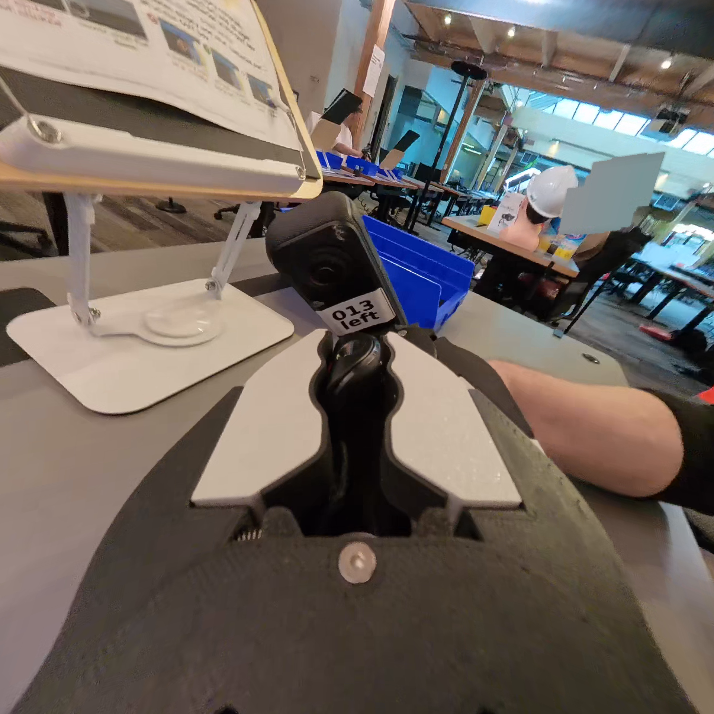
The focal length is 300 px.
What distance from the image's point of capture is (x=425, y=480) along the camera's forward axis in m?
0.066

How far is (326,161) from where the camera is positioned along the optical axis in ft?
8.482

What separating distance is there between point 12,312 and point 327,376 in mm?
376

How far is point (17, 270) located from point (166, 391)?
0.878 feet

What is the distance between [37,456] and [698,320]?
5.862 m

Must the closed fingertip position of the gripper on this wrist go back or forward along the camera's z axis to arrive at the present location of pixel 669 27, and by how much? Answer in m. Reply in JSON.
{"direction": "forward", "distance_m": 2.486}

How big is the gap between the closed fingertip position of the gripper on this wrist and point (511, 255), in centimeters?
179.2

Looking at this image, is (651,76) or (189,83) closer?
(189,83)

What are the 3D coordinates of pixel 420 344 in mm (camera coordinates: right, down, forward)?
(33, -6, 155)

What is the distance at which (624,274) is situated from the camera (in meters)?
4.913

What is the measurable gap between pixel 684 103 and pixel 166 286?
776.6cm

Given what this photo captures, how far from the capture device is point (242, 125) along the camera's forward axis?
0.270m

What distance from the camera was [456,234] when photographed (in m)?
1.797

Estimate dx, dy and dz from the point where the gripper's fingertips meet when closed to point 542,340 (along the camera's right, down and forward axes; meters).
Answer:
(0.376, -0.023, 0.465)

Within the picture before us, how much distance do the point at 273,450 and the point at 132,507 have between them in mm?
29

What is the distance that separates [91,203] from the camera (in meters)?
0.198

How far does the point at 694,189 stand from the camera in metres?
4.976

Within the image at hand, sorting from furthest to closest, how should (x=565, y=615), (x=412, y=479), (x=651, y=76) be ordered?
(x=651, y=76), (x=412, y=479), (x=565, y=615)

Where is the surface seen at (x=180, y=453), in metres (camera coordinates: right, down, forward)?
(-0.042, 0.023, 0.072)

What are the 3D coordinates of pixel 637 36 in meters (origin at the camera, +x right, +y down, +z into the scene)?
(2.564, -2.932, 2.741)

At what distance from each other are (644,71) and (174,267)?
24.526 feet

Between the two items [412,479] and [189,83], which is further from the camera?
[189,83]

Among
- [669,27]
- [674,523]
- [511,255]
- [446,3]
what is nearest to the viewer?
[674,523]

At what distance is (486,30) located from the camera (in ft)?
15.758

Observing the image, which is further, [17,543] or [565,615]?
[17,543]

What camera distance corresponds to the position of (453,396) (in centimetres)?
8.8

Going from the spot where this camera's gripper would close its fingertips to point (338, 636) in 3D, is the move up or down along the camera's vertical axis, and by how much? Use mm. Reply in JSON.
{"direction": "down", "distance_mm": 49}
